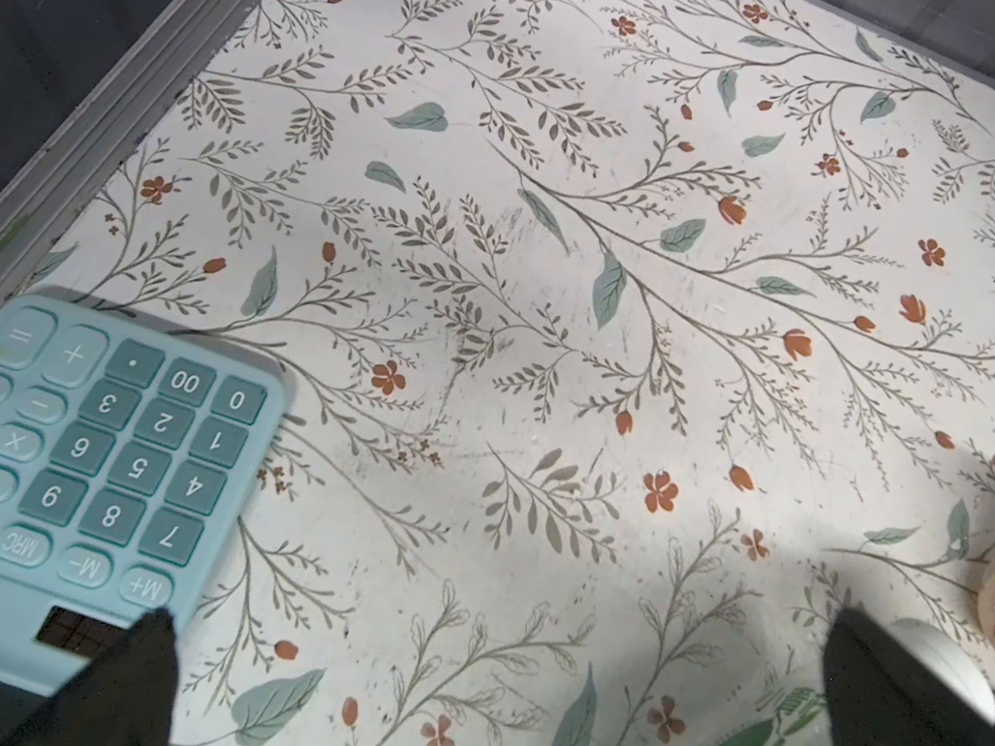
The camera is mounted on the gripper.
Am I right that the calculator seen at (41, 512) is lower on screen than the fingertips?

No.

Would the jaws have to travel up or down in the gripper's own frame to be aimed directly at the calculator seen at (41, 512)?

For pointing at the calculator seen at (41, 512), the required vertical shift in gripper coordinates is down.

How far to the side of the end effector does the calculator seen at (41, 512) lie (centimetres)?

The lateral offset of the calculator from the gripper fingertips is 15.5 centimetres to the left.

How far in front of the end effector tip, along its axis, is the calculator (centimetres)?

The approach depth from the fingertips to the calculator is about 10.7 centimetres.

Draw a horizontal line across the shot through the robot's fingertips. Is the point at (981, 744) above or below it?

The point at (981, 744) appears below the robot's fingertips in the shot.

